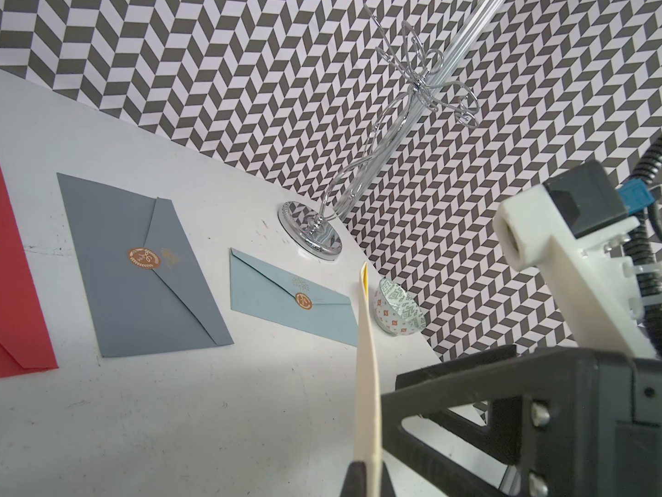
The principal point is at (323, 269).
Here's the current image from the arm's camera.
What would the coordinates of the round orange seal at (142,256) be in the camera's reference frame (x right, y down, z forward), in millimeters? Answer: (-226, -37, 332)
quick one: x, y, z of the envelope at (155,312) from the camera in millimeters? axes x right, y down, z forward. Answer: (-191, 17, 298)
